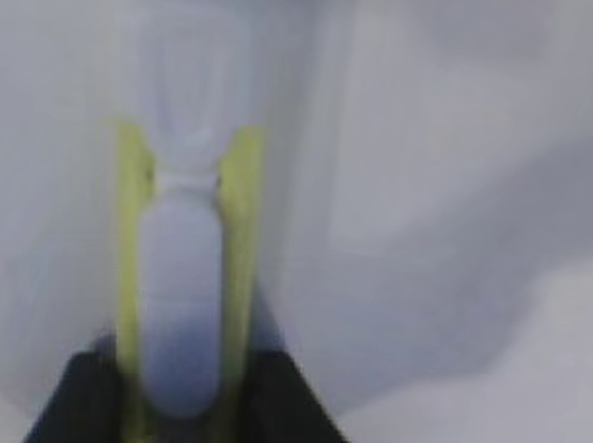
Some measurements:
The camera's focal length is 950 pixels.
(1) At what distance from the camera does the slim yellow utility knife at (185,335) appear? Use metres. Answer in JSON.
Solution: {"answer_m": 0.104}
(2) depth from camera for pixel (332,103)
Use metres. Answer in JSON.
Solution: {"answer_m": 0.102}
(3) Estimate the real-world distance between pixel (504,76) and the slim yellow utility knife at (185,335). Use metres. Answer in JSON.
Solution: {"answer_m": 0.044}
(4) Distance from camera to pixel (359,161): does it exceed 0.08 m? Answer in JSON.
Solution: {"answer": true}
(5) What is the distance between the camera and pixel (436,147)? Use metres. Answer in JSON.
Solution: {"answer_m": 0.105}
(6) Where along the depth axis is pixel (97,316), counting from the camera? Use metres. Answer in JSON.
Solution: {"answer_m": 0.115}
